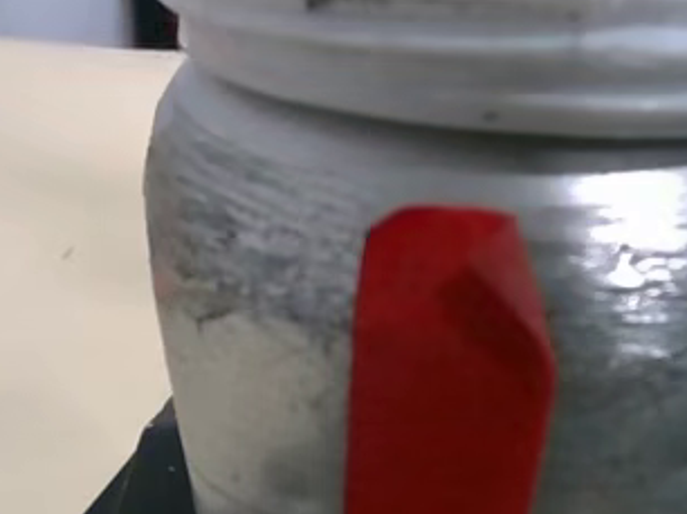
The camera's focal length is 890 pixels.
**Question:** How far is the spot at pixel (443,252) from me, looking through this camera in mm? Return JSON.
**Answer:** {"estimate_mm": 54}

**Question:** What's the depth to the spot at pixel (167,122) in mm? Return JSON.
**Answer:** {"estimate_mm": 64}

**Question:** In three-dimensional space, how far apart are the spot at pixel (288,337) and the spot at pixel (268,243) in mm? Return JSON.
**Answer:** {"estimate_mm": 6}

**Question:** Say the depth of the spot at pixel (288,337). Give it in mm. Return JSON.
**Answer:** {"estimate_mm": 55}

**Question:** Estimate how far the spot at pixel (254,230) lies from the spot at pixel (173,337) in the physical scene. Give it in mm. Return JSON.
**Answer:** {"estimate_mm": 10}

